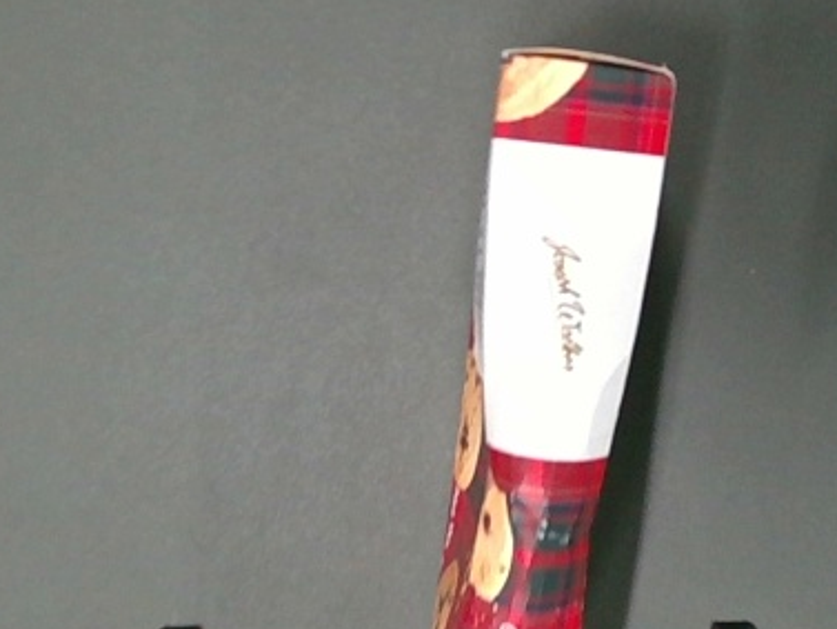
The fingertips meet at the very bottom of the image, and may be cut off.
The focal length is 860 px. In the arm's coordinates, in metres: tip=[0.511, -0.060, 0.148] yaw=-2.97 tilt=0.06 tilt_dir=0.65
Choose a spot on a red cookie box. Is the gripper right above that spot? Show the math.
Red cookie box: at (553, 470)
Where the gripper would land: (474, 526)
Error right in the picture ~ 0.019 m
Error up in the picture ~ 0.017 m
Picture right, in the arm's axes = (cos(yaw), sin(yaw)) = (cos(-2.97), sin(-2.97)) = (-0.985, -0.171)
Picture up, in the arm's axes = (-sin(yaw), cos(yaw)) = (0.171, -0.985)
Move = error right * picture right + error up * picture up = 0.019 * (-0.985, -0.171) + 0.017 * (0.171, -0.985) = (-0.016, -0.020) m
Goal = tip + move = (0.511, -0.060) + (-0.016, -0.020) = (0.495, -0.080) m
Length of the move = sqrt((-0.016)**2 + (-0.020)**2) = 0.026 m
Lined up (within 0.02 m)? 0.026 >= 0.02, so no
